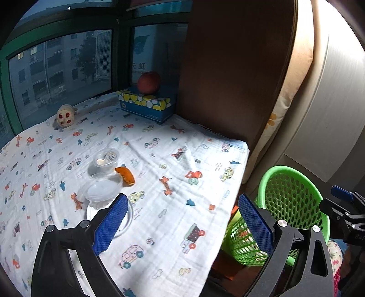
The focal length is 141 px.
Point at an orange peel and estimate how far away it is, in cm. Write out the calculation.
Position in the image: (125, 175)
Endpoints: (119, 166), (133, 185)
Span in pixels = sqrt((133 - 119)^2 + (185 - 166)^2) = 24 px
Real span ≈ 4.9 cm
Distance from the camera = focal length * real span / span in pixels = 141 * 4.9 / 24 = 28.8 cm
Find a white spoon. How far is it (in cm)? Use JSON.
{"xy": [106, 158], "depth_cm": 31.3}
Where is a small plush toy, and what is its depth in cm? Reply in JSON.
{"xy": [66, 115], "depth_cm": 38.2}
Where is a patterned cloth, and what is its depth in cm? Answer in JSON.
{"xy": [159, 205], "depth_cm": 26.1}
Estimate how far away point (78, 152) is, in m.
0.334
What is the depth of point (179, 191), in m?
0.287
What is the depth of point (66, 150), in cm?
33.2
